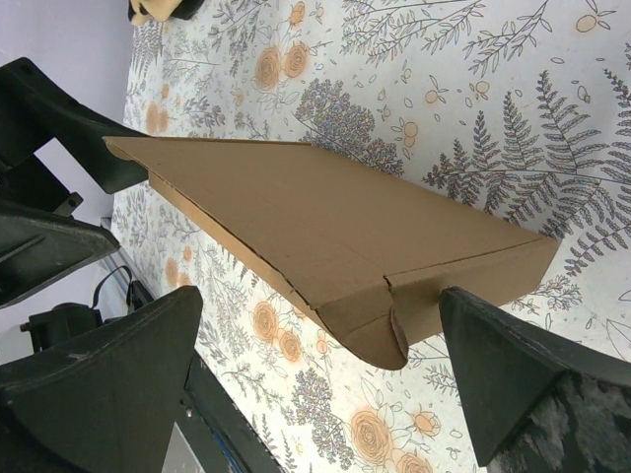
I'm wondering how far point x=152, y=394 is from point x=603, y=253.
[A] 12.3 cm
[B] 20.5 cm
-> B
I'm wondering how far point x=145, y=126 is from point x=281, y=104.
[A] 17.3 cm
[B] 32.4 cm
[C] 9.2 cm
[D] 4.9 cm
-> B
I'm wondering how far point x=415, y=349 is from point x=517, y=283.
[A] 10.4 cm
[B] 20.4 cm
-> A
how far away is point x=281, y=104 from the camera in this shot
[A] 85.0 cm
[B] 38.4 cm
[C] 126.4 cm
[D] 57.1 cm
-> B
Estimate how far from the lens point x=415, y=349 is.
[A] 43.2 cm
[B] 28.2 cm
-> B
